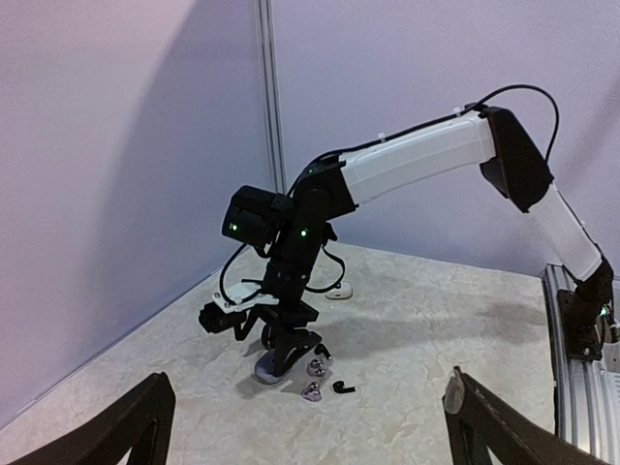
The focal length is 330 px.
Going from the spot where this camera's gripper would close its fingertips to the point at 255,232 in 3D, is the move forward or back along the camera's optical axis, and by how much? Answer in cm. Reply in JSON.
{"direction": "forward", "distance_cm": 30.2}

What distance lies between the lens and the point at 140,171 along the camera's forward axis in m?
0.549

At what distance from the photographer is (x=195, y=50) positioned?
601mm

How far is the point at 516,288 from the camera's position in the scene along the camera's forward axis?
1.912 ft

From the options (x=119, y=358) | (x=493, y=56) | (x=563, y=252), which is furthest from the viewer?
(x=493, y=56)

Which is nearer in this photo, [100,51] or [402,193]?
[100,51]

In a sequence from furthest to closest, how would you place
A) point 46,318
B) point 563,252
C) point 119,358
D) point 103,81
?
point 119,358 → point 103,81 → point 46,318 → point 563,252

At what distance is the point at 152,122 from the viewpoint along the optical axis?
1.812 ft

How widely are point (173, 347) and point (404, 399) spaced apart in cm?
38.1

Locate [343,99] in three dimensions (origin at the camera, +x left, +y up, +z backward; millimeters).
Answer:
(-87, 309, -751)

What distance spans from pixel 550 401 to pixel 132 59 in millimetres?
864

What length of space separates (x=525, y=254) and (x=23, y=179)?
3.234 feet

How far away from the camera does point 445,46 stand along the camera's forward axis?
582 mm

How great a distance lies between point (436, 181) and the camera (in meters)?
0.714

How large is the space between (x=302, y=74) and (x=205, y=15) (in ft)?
0.943

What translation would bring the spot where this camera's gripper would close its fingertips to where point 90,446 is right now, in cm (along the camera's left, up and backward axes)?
(4.9, 0.3, 4.1)

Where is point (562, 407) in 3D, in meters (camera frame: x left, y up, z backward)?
(-0.356, -0.251, -0.317)

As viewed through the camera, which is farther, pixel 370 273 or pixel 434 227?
pixel 434 227

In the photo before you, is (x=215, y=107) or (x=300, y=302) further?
(x=215, y=107)

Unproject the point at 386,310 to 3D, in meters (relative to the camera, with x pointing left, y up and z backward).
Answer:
(-0.142, -0.150, -0.574)

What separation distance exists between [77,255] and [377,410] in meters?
0.517

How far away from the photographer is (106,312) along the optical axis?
513mm

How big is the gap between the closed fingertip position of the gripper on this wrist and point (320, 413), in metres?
0.352

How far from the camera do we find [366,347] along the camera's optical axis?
49.3 cm

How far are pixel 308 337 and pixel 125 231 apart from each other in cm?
38.2

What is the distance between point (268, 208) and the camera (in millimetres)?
387

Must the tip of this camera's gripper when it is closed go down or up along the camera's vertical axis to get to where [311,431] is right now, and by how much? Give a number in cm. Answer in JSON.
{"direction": "down", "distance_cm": 20.4}
